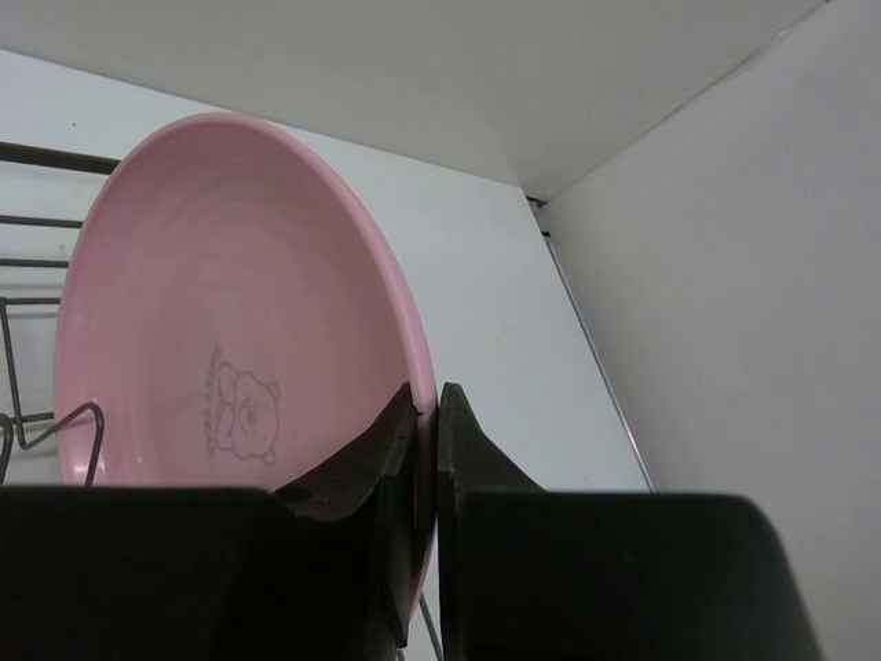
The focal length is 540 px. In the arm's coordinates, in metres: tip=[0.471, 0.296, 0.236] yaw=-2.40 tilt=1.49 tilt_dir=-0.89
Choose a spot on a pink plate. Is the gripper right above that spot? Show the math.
Pink plate: at (240, 329)
Spot straight below the gripper: (197, 540)
Offset right in the image ≈ -0.041 m (measured parallel to the ground, though from here the point appears right of the landing spot)
Offset up in the image ≈ 0.036 m
Image right, in the arm's axes = (cos(yaw), sin(yaw)) = (cos(-2.40), sin(-2.40)) = (-0.737, -0.675)
Image up, in the arm's axes = (-sin(yaw), cos(yaw)) = (0.675, -0.737)
Move = offset right × image right + offset up × image up = -0.041 × (-0.737, -0.675) + 0.036 × (0.675, -0.737) = (0.055, 0.001) m
New position = tip + move = (0.471, 0.296) + (0.055, 0.001) = (0.526, 0.297) m
Length of the move = √(0.055² + 0.001²) = 0.055 m
Lined up (within 0.02 m)? 0.055 ≥ 0.02, so no
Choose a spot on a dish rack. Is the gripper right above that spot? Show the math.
Dish rack: at (22, 154)
Spot straight below the gripper: (197, 540)
Offset right in the image ≈ -0.130 m
Offset up in the image ≈ 0.105 m
Image right, in the arm's axes = (cos(yaw), sin(yaw)) = (cos(-2.40), sin(-2.40)) = (-0.737, -0.675)
Image up, in the arm's axes = (-sin(yaw), cos(yaw)) = (0.675, -0.737)
Move = offset right × image right + offset up × image up = -0.130 × (-0.737, -0.675) + 0.105 × (0.675, -0.737) = (0.167, 0.010) m
New position = tip + move = (0.471, 0.296) + (0.167, 0.010) = (0.638, 0.306) m
Length of the move = √(0.167² + 0.010²) = 0.167 m
Lined up (within 0.02 m)? 0.167 ≥ 0.02, so no
